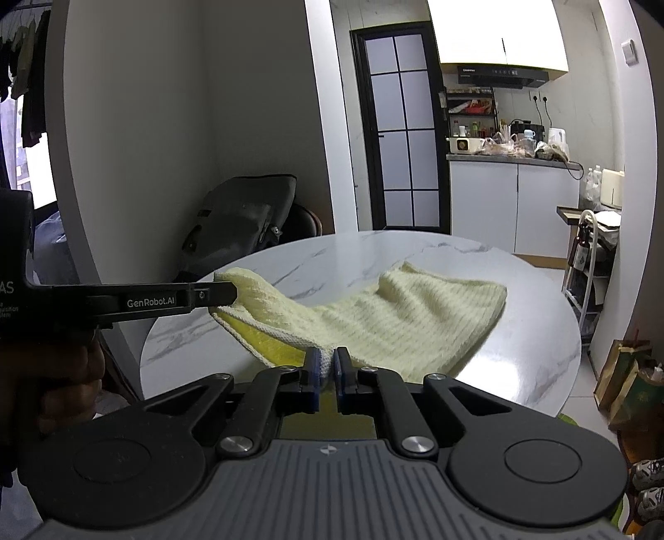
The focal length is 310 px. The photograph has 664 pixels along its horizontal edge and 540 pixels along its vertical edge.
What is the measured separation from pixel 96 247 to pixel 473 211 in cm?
211.6

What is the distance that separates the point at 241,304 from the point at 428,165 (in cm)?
257.7

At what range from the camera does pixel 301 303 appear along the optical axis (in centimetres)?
39.4

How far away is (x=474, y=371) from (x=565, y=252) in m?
2.199

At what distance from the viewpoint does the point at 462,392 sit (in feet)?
0.253

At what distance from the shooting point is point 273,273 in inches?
19.63

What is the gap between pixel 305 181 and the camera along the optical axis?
1022mm

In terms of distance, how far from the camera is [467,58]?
1.549 meters

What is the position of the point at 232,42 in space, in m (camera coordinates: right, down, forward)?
(-0.360, -0.898, 0.858)

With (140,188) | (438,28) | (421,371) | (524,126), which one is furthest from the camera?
(524,126)

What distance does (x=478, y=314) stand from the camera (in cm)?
31.2

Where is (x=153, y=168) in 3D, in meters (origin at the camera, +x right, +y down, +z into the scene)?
(-0.576, -0.370, 0.849)

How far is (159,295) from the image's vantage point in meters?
0.156

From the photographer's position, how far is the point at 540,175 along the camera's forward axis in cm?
160.7

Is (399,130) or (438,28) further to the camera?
(399,130)

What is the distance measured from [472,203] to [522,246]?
0.491 metres

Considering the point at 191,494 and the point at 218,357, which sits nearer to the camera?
the point at 191,494

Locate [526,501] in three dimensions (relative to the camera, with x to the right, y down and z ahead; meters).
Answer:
(0.033, 0.037, 0.033)

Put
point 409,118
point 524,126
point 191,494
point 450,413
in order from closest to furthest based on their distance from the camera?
point 191,494, point 450,413, point 524,126, point 409,118

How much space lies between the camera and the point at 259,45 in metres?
0.839

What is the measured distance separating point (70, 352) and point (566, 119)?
2.917 metres

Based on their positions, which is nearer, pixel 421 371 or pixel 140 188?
pixel 421 371

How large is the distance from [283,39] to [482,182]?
157.2 cm
